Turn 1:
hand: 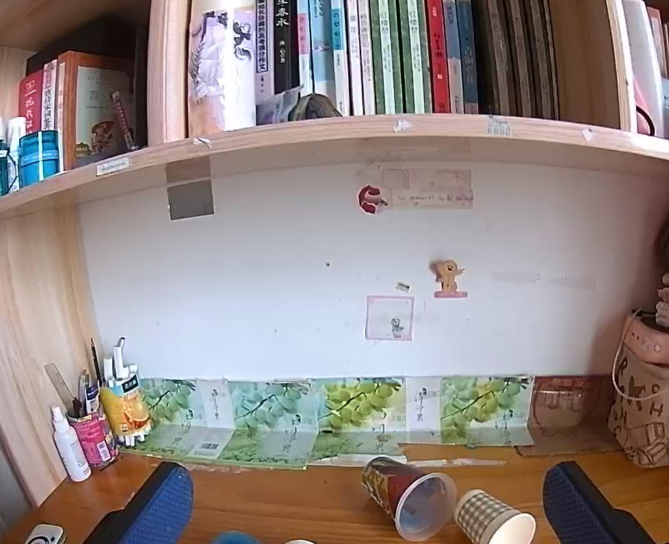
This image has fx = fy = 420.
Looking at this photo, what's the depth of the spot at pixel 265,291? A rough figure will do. about 66 cm
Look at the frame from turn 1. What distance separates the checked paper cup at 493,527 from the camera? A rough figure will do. about 36 cm
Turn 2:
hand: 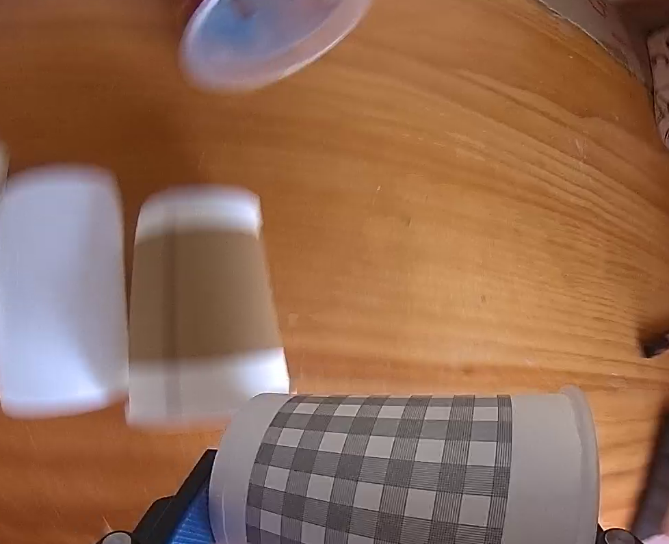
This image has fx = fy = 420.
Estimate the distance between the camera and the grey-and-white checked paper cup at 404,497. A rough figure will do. about 7 cm
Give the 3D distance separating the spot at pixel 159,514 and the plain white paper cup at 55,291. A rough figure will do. about 10 cm
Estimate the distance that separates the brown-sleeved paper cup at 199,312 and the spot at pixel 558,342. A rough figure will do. about 23 cm
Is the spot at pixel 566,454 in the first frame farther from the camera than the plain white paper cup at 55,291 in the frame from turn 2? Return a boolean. true
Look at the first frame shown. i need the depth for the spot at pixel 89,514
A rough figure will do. about 47 cm
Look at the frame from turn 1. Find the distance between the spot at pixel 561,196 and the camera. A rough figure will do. about 56 cm
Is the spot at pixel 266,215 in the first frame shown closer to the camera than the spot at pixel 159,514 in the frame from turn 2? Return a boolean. false
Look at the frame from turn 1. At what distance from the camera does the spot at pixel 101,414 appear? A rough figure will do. about 61 cm
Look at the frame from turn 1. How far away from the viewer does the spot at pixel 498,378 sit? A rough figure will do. about 62 cm
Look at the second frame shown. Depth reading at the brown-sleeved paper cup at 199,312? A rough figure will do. about 15 cm
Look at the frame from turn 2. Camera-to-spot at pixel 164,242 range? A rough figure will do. about 15 cm
